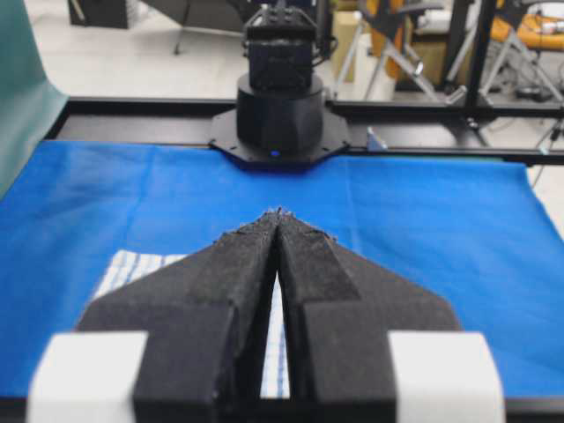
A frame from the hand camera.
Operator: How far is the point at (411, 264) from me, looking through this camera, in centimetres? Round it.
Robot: About 14 cm
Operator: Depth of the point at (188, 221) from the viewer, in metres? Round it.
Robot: About 0.66 m
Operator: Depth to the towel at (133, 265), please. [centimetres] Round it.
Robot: About 14 cm
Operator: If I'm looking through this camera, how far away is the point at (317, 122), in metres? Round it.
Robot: About 0.79 m
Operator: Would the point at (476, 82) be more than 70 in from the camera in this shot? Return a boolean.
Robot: False
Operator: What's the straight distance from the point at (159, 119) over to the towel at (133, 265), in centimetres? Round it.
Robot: About 80 cm
